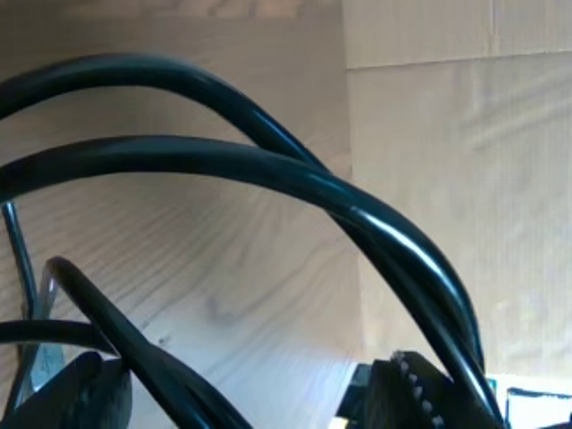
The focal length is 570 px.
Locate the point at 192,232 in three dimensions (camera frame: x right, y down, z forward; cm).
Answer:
(-5.9, 1.1, 35.8)

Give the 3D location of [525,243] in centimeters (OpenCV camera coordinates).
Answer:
(28.5, 3.4, 70.2)

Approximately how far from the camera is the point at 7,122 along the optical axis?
0.22m

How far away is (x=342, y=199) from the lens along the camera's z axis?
3.39 inches

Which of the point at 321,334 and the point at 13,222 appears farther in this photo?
the point at 321,334

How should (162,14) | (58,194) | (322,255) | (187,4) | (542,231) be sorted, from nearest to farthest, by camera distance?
(58,194) → (162,14) → (187,4) → (322,255) → (542,231)

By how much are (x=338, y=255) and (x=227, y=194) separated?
307 millimetres

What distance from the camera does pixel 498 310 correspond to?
2.411 ft

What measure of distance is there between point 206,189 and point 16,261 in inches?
6.44

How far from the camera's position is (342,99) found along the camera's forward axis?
687mm

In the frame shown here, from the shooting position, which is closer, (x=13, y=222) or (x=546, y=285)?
(x=13, y=222)

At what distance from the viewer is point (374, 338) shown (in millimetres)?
805

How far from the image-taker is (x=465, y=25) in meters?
0.65

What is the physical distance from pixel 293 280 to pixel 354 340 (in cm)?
26.9

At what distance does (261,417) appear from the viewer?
478mm

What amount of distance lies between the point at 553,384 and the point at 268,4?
58.6cm

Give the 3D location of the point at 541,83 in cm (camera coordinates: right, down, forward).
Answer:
(28.4, -14.7, 64.8)

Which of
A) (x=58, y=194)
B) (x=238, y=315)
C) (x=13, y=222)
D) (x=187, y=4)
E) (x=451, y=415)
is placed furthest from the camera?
(x=238, y=315)

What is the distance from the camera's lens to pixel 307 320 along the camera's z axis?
582mm

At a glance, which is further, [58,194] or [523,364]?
[523,364]

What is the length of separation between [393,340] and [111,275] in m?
0.58

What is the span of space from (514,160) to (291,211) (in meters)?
0.31

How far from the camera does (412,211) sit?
2.403 feet
